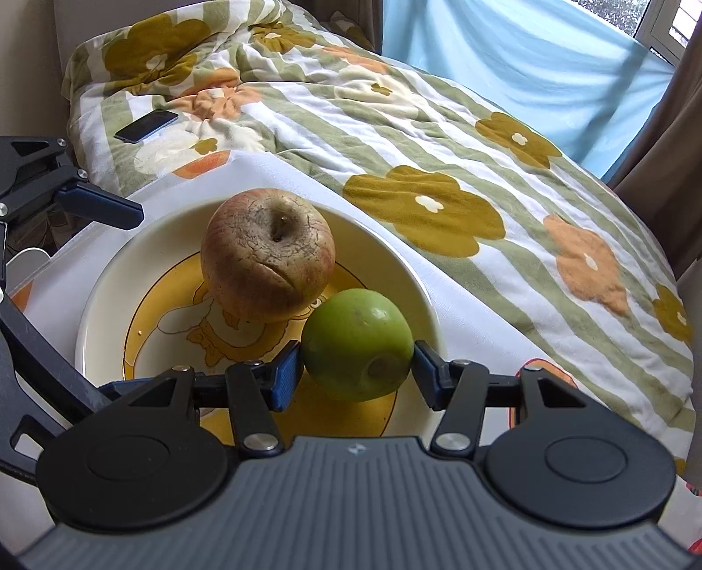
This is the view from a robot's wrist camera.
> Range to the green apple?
~0.117 metres.
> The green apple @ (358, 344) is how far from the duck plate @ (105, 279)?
~0.148 metres.
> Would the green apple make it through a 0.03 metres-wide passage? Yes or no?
No.
